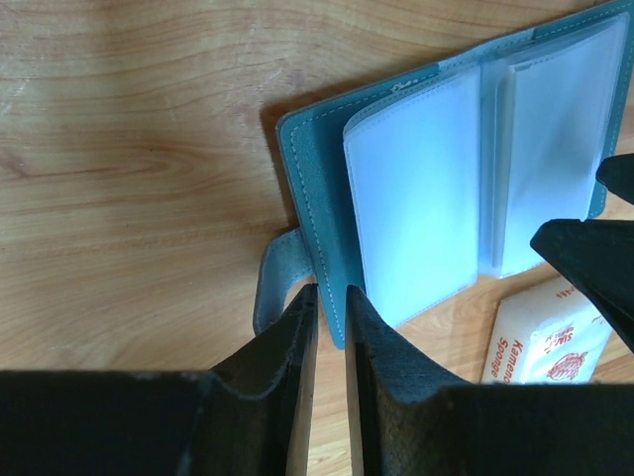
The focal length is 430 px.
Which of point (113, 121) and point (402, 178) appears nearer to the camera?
point (113, 121)

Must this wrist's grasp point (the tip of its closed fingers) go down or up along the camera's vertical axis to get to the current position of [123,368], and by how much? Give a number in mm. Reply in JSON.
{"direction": "down", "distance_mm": 28}

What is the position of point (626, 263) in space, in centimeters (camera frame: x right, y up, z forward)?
(9.7, -0.8, 12.9)

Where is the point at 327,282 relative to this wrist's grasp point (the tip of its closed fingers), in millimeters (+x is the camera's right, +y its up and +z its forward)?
(-1, 3, 9)

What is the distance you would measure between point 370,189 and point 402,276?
0.140 feet

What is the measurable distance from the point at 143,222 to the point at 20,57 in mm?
51

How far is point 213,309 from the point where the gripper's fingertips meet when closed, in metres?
0.044

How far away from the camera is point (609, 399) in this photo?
32 mm

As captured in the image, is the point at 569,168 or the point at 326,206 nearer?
the point at 326,206

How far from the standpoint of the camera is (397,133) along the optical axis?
132 mm

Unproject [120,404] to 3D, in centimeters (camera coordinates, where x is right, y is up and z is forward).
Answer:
(-1.5, -1.2, 3.2)

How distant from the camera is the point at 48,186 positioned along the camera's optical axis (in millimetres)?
117

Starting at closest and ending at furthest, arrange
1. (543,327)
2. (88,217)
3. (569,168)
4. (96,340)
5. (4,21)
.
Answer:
(4,21), (88,217), (96,340), (569,168), (543,327)

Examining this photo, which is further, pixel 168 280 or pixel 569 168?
pixel 569 168

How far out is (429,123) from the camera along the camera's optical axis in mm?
136

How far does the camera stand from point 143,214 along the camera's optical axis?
0.428 ft

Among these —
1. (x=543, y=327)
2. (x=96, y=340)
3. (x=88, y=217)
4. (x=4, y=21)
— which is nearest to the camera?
(x=4, y=21)

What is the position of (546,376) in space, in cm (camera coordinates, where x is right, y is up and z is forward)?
(12.8, -7.7, 23.1)

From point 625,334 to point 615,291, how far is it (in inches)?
0.57

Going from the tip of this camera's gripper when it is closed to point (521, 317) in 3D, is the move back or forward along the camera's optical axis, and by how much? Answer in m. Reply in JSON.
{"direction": "forward", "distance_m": 0.066}

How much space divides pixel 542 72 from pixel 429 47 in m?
0.040

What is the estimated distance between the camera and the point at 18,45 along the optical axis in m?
0.100

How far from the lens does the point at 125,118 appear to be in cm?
11.6

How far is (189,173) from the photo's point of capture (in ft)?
0.425

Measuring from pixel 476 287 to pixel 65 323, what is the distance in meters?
0.178

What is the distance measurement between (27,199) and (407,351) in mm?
105

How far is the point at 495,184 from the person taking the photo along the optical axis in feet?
0.535
